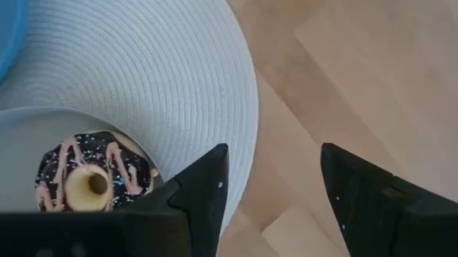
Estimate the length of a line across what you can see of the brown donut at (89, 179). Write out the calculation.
Real size ≈ 7.8 cm
Edges: (38, 170), (153, 170)
Apparent size = 153 − 38 = 115 px
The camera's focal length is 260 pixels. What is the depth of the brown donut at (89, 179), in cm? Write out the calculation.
Depth = focal length × real size / apparent size = 260 × 7.8 / 115 = 17.6 cm
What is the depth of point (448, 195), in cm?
25.1
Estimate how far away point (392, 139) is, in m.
0.246
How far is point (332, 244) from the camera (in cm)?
23.7
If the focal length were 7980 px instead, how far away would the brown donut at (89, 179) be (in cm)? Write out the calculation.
Depth = focal length × real size / apparent size = 7980 × 7.8 / 115 = 541.3 cm
